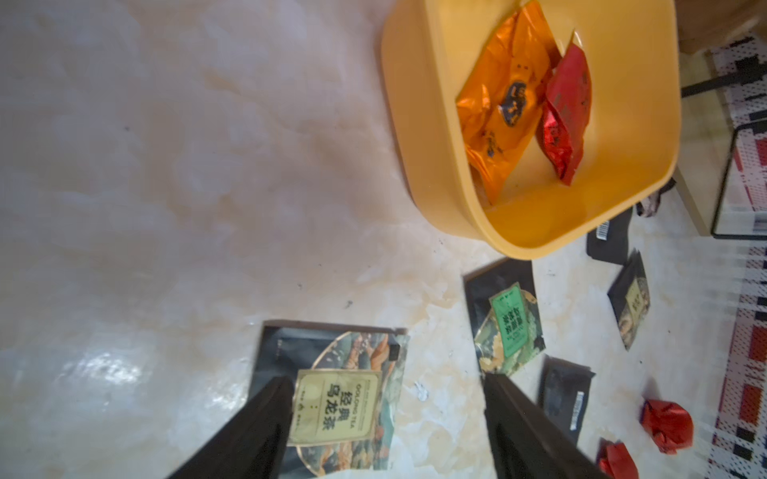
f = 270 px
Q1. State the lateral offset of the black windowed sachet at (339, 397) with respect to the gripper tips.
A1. Left: 1.1 in

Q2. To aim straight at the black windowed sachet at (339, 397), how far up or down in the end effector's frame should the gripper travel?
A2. Down: 2.6 in

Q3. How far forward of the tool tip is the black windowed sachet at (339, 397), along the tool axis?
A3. 1.6 in

